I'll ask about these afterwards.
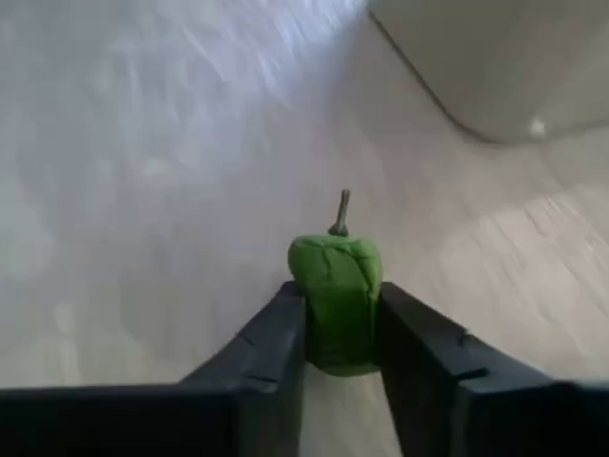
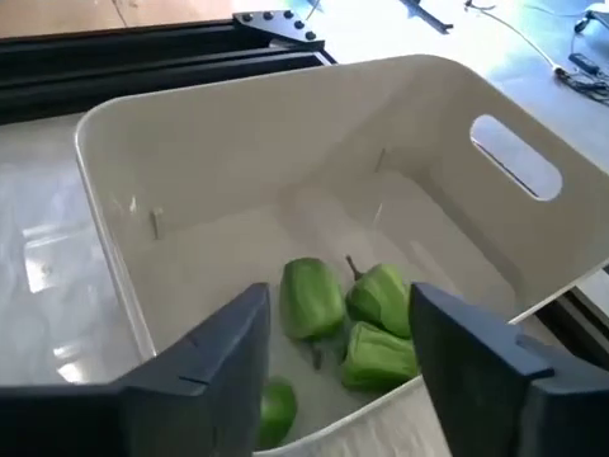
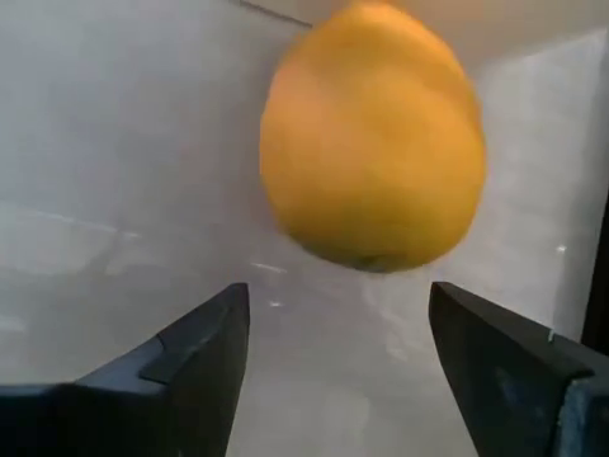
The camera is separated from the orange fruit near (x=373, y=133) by 9 cm.
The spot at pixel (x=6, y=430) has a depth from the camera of 3 cm.
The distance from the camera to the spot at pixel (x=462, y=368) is 9 cm.
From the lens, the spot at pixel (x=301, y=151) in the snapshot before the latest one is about 23 cm away.
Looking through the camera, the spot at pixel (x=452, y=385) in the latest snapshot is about 9 cm away.
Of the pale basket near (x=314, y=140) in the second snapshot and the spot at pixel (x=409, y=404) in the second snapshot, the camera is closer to the spot at pixel (x=409, y=404) in the second snapshot.
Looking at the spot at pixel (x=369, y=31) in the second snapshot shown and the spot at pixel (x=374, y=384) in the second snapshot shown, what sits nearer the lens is the spot at pixel (x=374, y=384) in the second snapshot shown.
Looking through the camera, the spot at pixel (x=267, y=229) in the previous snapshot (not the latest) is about 23 cm away.
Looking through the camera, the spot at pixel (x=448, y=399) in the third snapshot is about 14 cm away.
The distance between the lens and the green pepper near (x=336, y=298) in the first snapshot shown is 10 cm.
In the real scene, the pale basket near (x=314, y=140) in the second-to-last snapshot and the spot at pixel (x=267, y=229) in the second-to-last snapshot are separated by 6 cm, point to point.
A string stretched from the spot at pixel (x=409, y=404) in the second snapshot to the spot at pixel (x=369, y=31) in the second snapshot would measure 258 cm.
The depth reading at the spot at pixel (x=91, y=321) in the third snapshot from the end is 11 cm.
